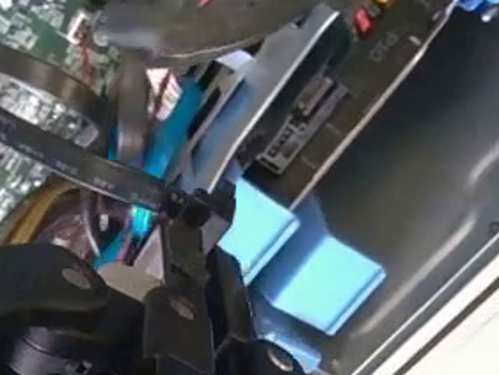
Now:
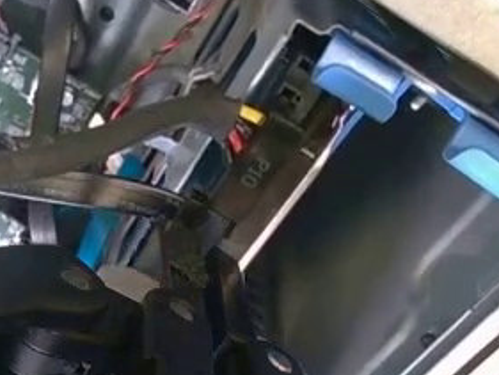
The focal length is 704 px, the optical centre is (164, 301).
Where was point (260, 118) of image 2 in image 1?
out of view
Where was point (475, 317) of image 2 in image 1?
out of view
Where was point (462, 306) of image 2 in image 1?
out of view
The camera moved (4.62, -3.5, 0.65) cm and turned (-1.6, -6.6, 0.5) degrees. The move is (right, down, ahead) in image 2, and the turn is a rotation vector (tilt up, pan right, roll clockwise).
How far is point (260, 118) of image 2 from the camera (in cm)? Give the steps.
In image 1: out of view, so can't triangulate
Estimated depth ≈ 13.5 cm
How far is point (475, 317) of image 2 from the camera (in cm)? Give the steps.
In image 1: out of view, so can't triangulate
Estimated depth ≈ 15.5 cm
